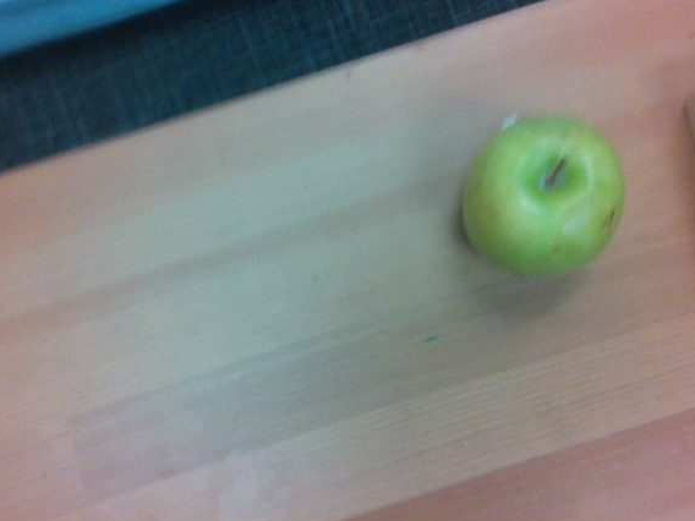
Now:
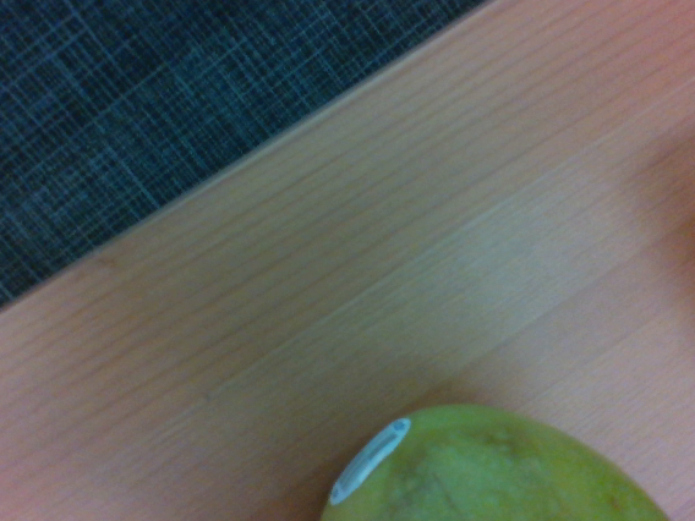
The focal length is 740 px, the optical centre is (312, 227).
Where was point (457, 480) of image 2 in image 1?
[545, 117]
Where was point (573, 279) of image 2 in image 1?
[613, 110]
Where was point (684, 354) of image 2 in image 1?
[659, 158]
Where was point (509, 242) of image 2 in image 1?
[587, 86]
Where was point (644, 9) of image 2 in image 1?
[669, 4]
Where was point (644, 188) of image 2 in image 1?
[654, 79]
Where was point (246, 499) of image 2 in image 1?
[445, 163]
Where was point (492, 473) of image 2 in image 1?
[559, 118]
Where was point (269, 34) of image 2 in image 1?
hidden
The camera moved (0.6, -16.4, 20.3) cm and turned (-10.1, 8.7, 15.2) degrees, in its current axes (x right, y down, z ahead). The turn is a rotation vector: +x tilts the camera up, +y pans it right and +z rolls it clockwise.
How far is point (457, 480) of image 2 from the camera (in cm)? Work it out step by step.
Same point in image 1: (545, 117)
Lens distortion: small
With the camera's turn undone = (545, 117) rotated by (10.1, -8.7, -15.2) degrees = (381, -59)
Disparity in y = -59 - 480 = -539 px
Pixels from centre = -59 - 227 = -286 px
Depth = (focal length * move down - pixels from centre * move ahead) / disparity = (740 * (-16.4) - (-286) * 20.3) / (-539) = (-12136 - (-5805.8)) / (-539) = -6330.2 / (-539) = 11.7 cm
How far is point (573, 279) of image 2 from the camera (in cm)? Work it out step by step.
Same point in image 1: (613, 110)
Lens distortion: small
With the camera's turn undone = (613, 110) rotated by (10.1, -8.7, -15.2) degrees = (444, -81)
Disparity in y = -81 - 279 = -360 px
Pixels from centre = -81 - 227 = -308 px
Depth = (focal length * move down - pixels from centre * move ahead) / disparity = (740 * (-16.4) - (-308) * 20.3) / (-360) = (-12136 - (-6252.4)) / (-360) = -5883.6 / (-360) = 16.3 cm
